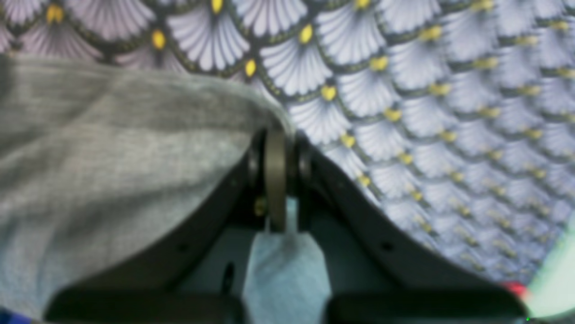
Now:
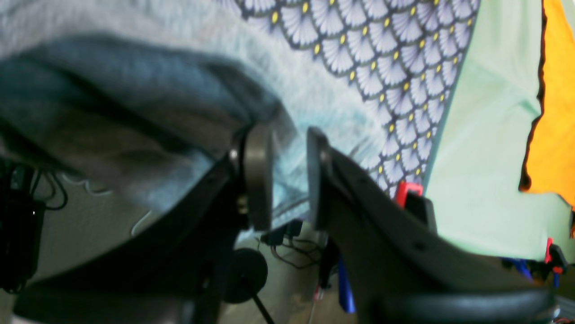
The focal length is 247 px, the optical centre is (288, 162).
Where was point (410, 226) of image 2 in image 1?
on the gripper
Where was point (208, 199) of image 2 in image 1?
on the gripper
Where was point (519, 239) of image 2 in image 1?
out of view
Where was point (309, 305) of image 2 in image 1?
hidden
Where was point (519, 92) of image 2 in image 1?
out of view
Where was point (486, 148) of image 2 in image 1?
out of view
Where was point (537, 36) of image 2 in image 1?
out of view
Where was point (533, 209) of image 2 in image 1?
out of view
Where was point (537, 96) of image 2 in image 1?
out of view
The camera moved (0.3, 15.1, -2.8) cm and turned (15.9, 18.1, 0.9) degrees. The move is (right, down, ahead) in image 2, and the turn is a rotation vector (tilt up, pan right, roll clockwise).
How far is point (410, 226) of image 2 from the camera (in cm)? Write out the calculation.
Same point in image 1: it moves with the camera, so can't triangulate
Estimated depth ≈ 6.4 cm
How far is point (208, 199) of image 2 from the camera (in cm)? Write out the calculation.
Same point in image 1: it moves with the camera, so can't triangulate
Estimated depth ≈ 7.5 cm
